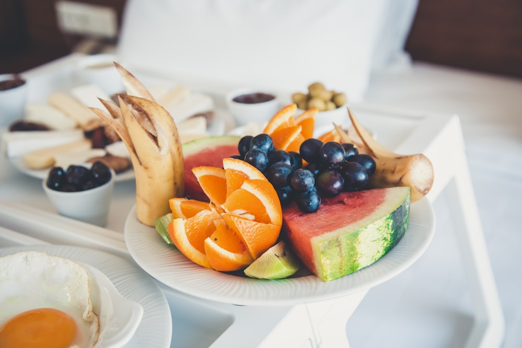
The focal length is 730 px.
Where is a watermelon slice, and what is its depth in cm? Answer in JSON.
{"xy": [348, 230], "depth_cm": 59.9}
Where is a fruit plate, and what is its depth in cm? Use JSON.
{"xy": [272, 289], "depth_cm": 58.7}
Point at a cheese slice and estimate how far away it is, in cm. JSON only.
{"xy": [51, 152], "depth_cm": 91.7}
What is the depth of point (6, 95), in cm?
102.5
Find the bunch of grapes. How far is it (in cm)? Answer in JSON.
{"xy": [311, 177], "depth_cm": 62.6}
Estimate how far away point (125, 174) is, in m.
0.871
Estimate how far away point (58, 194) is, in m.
0.773
